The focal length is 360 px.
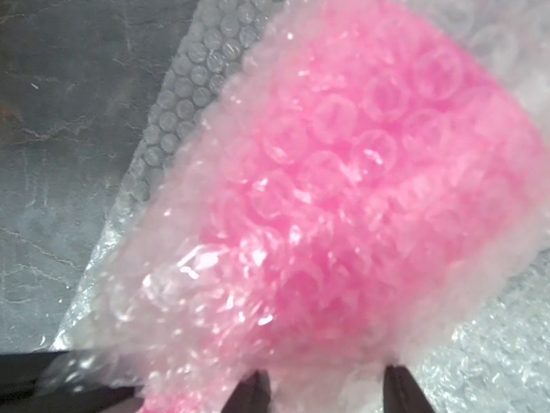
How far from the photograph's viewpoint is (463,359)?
0.16m

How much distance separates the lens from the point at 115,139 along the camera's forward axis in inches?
8.61

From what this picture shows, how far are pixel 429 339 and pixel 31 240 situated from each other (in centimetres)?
22.7

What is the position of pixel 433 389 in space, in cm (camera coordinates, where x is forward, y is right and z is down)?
(16.6, 7.6, 8.1)

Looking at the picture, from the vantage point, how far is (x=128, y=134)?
21.6cm

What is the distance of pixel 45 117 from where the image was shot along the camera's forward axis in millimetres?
231

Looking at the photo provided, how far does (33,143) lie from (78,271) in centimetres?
7.6

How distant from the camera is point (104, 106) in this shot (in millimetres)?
221

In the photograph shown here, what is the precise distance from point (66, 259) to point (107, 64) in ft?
0.35

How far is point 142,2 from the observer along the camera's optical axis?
0.21 meters

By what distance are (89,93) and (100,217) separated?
2.65 inches

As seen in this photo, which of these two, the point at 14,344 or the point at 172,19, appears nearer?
the point at 172,19

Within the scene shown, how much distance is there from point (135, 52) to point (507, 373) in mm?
249

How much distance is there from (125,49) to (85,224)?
0.10 metres

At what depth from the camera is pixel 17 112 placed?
0.775 feet

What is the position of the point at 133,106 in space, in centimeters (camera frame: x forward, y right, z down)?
(21.6, -7.8, -5.4)

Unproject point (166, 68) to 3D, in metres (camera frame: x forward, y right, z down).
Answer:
(0.210, -0.059, -0.073)

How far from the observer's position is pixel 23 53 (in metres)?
0.23

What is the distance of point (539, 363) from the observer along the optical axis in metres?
0.15
